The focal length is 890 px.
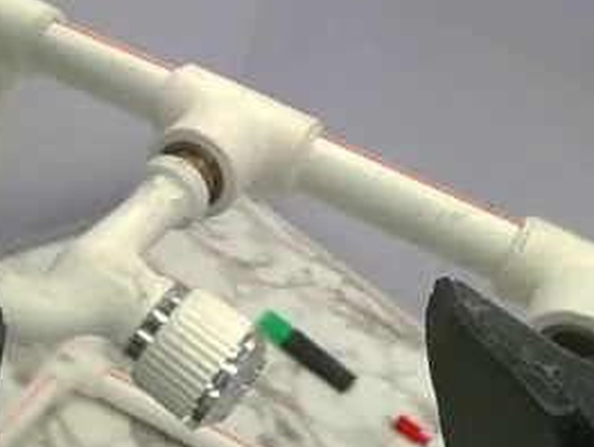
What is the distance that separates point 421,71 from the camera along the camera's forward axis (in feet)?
2.847

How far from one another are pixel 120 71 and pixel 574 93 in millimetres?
515

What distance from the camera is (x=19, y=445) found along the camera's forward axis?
0.664 meters

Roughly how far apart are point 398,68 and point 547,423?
2.675ft

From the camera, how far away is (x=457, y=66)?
0.839m

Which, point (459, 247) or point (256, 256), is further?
point (256, 256)

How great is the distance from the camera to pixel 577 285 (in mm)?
316

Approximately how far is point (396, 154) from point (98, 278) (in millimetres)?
672

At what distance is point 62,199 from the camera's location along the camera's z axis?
3.043 ft

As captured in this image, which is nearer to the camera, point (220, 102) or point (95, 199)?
point (220, 102)

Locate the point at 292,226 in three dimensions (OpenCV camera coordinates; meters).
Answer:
(-0.006, 0.003, 1.019)

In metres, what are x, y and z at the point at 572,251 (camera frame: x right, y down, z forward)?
(0.099, 0.010, 0.326)

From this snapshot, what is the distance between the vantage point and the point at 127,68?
360mm

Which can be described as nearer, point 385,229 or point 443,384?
point 443,384

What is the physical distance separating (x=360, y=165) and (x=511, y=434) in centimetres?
24.2

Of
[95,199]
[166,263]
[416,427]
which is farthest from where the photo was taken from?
[95,199]

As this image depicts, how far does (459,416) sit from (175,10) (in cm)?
81.4

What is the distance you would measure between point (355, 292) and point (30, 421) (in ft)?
1.291

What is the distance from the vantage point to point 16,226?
900 millimetres

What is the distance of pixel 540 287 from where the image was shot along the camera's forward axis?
1.058ft

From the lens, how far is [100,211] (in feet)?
3.229

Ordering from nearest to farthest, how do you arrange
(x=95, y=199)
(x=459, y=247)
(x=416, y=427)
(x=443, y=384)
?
(x=443, y=384) → (x=459, y=247) → (x=416, y=427) → (x=95, y=199)

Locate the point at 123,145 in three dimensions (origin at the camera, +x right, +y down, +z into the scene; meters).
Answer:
(-0.189, -0.085, 0.951)
